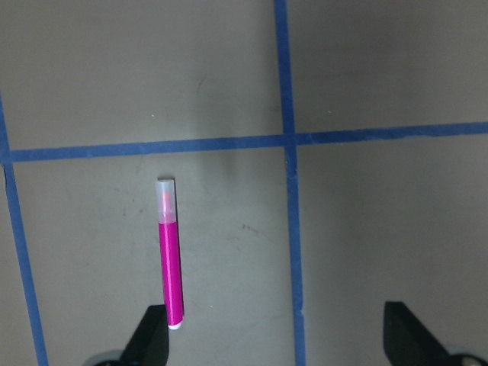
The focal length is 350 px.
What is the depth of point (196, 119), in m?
0.293
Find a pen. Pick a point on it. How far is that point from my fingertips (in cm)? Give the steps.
Where the fingertips would meet: at (273, 311), depth ≈ 16.0 cm
Pen: at (165, 186), depth ≈ 30.1 cm
Ahead = object depth − fingertip depth = 30.1 − 16.0 = 14.1 cm
Right of the fingertips ≈ -8.1 cm
Down from the fingertips ≈ -5.6 cm
Straight-line distance = √(ahead² + right² + down²) = √(14.1² + (-8.1)² + (-5.6)²) = 17.2 cm
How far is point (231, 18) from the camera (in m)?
0.280
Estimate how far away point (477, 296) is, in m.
0.325
